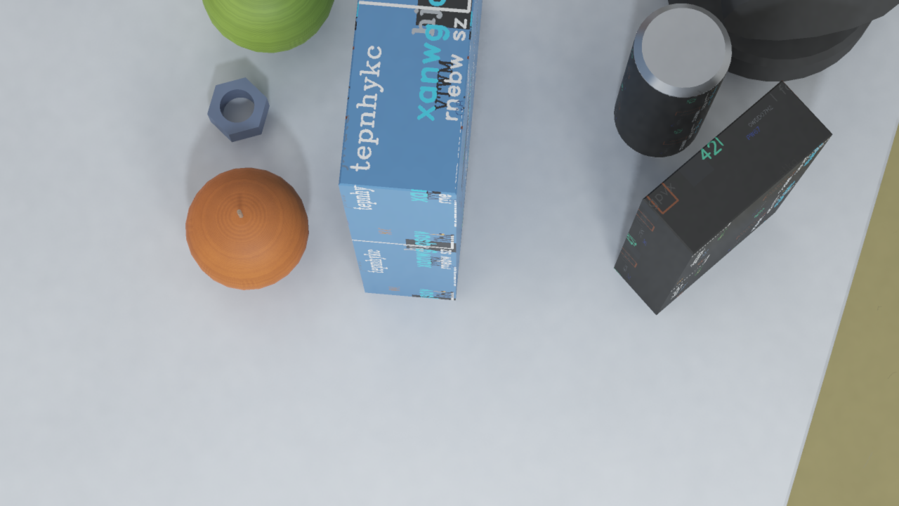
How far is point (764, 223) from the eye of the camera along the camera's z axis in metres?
1.119

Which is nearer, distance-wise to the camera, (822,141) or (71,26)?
(822,141)

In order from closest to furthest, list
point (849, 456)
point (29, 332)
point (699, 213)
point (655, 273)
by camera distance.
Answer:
point (699, 213) → point (655, 273) → point (29, 332) → point (849, 456)

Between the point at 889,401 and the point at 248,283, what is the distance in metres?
0.960

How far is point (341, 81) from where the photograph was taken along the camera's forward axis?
3.735 ft

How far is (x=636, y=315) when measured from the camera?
3.635ft

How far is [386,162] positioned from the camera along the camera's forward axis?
0.855m

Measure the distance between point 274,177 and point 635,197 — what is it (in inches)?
8.60

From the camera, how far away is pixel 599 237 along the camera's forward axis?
1118 millimetres

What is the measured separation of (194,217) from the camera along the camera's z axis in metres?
1.065

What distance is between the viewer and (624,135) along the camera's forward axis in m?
1.117

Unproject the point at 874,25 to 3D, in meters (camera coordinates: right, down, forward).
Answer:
(0.261, -0.140, 1.145)

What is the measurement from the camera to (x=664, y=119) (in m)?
1.045

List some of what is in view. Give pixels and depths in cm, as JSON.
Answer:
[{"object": "box", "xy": [719, 197], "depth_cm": 94.3}, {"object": "nut", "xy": [232, 93], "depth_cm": 112.5}]

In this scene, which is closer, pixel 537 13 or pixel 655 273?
pixel 655 273

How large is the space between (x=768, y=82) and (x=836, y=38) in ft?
0.173

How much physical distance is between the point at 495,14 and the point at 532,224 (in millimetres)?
134

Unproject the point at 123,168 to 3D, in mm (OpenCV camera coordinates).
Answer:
(-197, -51, 1127)
